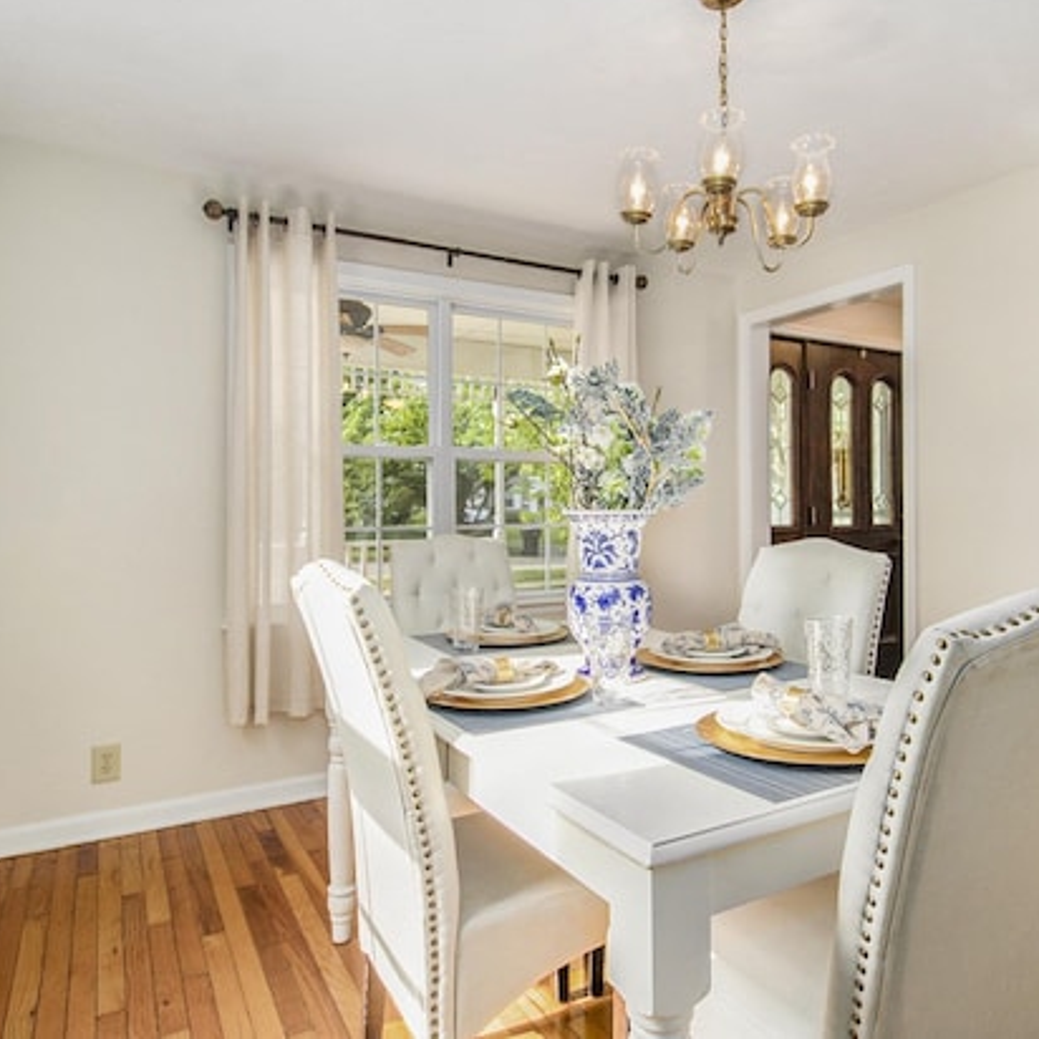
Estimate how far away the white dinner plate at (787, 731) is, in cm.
136.7
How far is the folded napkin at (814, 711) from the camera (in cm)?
136.7
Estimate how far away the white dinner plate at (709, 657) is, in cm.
201.0
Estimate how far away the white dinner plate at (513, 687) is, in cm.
169.8
